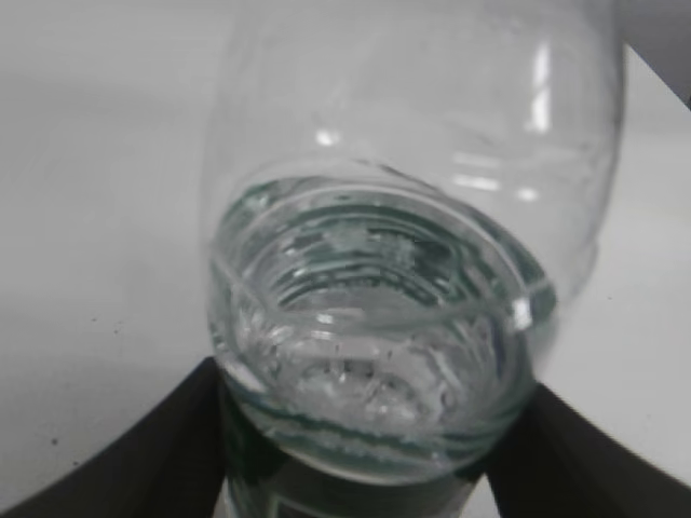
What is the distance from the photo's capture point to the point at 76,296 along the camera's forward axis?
19.6cm

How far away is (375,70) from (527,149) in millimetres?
119

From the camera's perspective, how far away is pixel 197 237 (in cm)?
22.6

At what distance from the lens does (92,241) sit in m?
0.218

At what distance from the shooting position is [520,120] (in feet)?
1.154

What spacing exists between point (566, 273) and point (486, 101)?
169 millimetres

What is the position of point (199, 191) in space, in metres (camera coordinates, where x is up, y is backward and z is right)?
(0.024, -0.251, -0.069)

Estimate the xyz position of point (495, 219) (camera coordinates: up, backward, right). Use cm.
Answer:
(1.1, -26.6, 7.5)

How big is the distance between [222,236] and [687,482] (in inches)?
7.35

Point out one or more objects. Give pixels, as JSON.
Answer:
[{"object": "bottle", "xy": [400, 281]}]

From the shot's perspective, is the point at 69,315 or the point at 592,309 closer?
the point at 69,315

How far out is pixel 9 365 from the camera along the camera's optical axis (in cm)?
17.2

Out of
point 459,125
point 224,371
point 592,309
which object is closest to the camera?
point 224,371

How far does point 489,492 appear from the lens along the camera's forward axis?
0.514ft

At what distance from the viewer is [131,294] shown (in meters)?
0.200

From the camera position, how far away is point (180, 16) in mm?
405

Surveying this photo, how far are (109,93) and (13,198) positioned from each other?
0.101 metres

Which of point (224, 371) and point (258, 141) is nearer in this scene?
point (224, 371)
